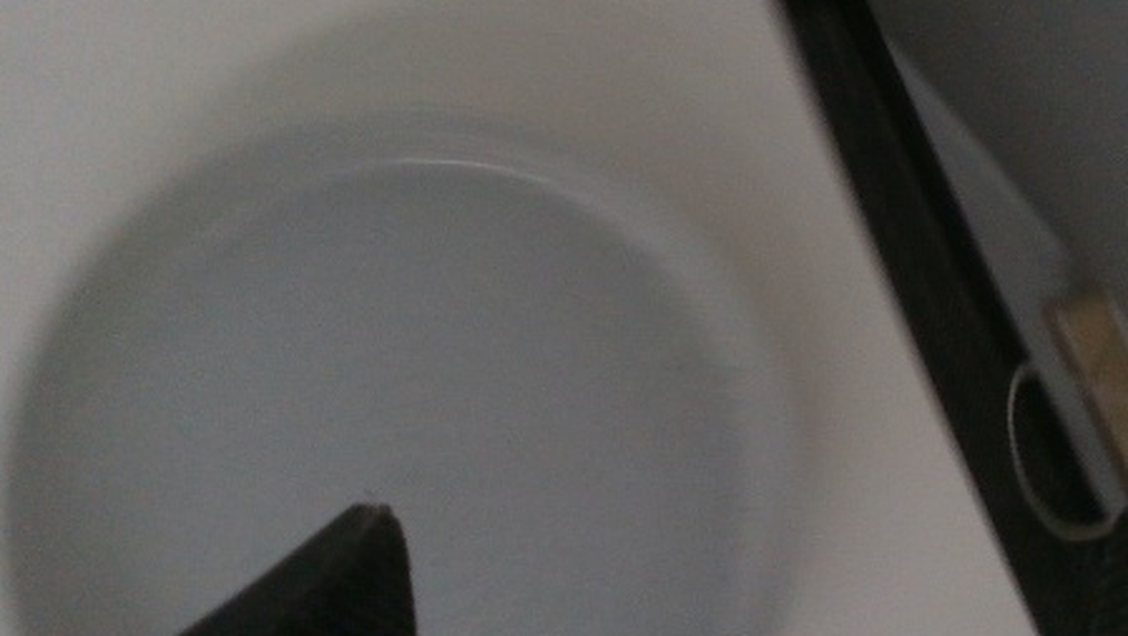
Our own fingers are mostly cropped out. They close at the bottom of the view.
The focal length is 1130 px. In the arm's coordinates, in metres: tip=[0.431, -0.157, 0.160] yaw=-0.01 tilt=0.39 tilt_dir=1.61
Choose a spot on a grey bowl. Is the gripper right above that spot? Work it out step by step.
Grey bowl: at (373, 448)
Where the gripper would land: (725, 459)
Error right in the picture ~ -0.087 m
Error up in the picture ~ 0.002 m
Picture right, in the arm's axes = (cos(yaw), sin(yaw)) = (cos(-0.01), sin(-0.01)) = (1.000, -0.010)
Picture up, in the arm's axes = (-sin(yaw), cos(yaw)) = (0.010, 1.000)
Move = error right * picture right + error up * picture up = -0.087 * (1.000, -0.010) + 0.002 * (0.010, 1.000) = (-0.087, 0.003) m
Goal = tip + move = (0.431, -0.157) + (-0.087, 0.003) = (0.344, -0.154) m
Length of the move = sqrt((-0.087)**2 + 0.003**2) = 0.087 m
Lined up (within 0.02 m)? 0.087 >= 0.02, so no
